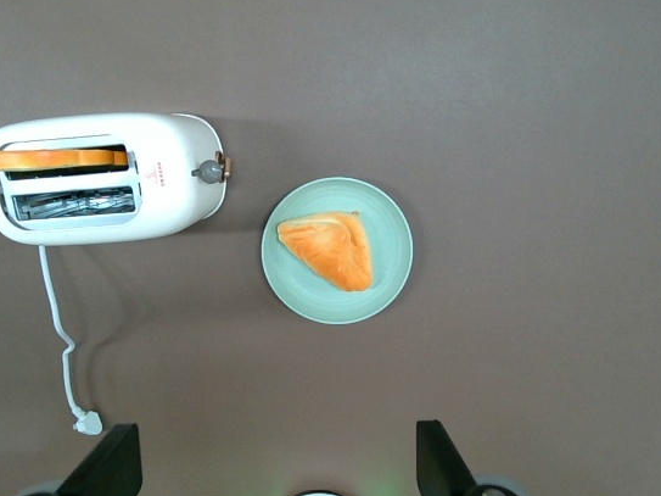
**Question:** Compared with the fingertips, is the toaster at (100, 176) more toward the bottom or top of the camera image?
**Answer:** Top.

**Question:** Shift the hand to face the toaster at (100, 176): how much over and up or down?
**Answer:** Left by 20.6 centimetres and up by 9.4 centimetres.

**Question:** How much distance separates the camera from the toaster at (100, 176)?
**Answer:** Approx. 47.3 centimetres.

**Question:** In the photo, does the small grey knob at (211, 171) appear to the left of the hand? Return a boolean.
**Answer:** True

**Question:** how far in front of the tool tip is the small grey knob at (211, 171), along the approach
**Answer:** Approx. 34.1 centimetres.

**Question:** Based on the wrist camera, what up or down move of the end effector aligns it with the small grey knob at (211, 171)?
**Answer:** Up by 9.9 centimetres.

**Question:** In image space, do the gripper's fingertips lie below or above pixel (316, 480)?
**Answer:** Above.

